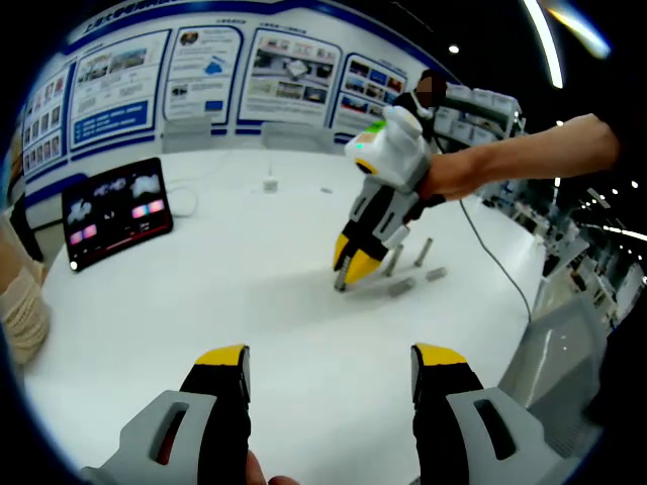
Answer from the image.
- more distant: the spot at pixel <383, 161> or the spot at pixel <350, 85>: spot at pixel <350, 85>
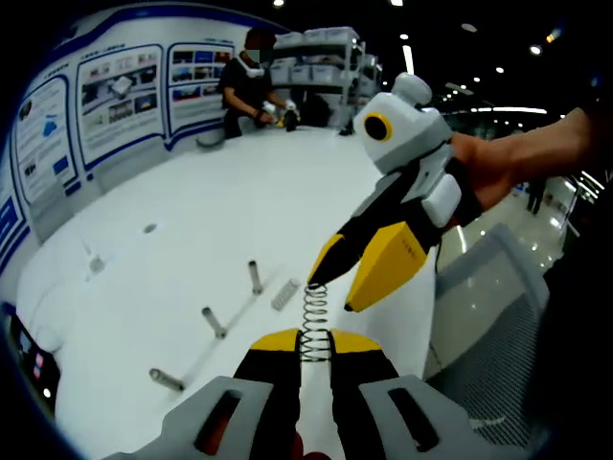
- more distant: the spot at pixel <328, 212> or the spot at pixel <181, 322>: spot at pixel <328, 212>
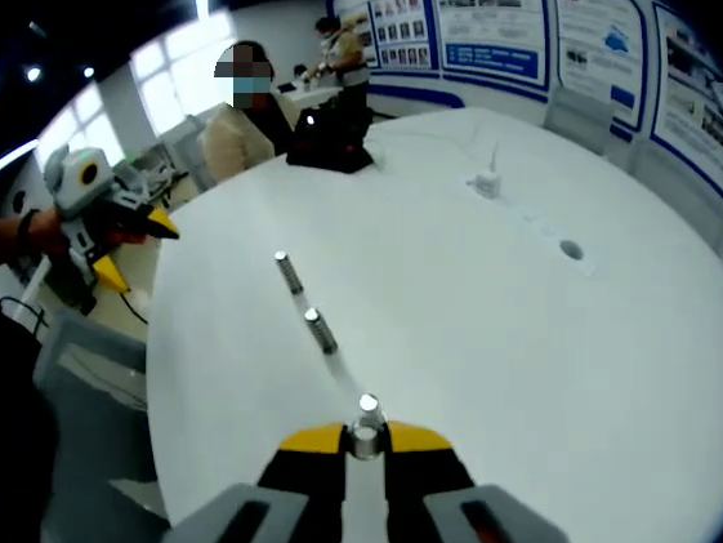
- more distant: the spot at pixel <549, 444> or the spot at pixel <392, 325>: spot at pixel <392, 325>
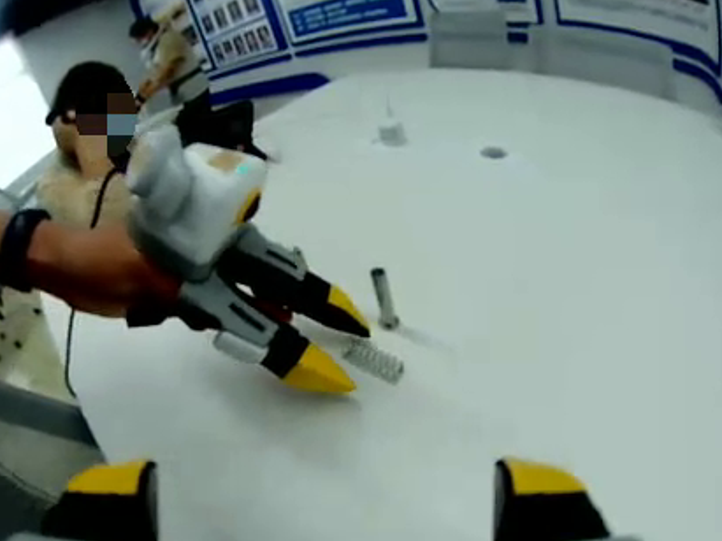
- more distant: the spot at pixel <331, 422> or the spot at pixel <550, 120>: spot at pixel <550, 120>
